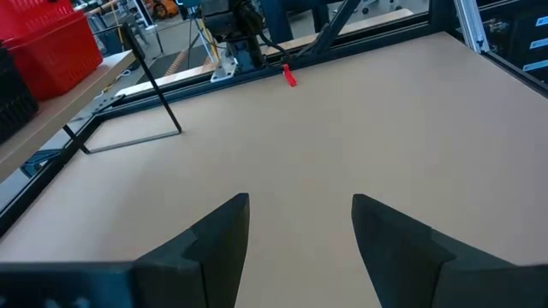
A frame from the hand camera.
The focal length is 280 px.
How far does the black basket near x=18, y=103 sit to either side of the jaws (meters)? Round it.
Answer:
0.25 meters to the left, more or less.
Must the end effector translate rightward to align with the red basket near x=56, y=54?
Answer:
nope
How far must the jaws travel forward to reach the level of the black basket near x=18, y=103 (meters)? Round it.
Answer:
I'd say 0.16 meters.
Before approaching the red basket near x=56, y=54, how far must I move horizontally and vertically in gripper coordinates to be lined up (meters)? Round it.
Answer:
Move the gripper 0.26 meters to the left and 0.06 meters up.
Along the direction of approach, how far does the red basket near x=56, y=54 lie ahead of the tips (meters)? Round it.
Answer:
Around 0.23 meters to go.
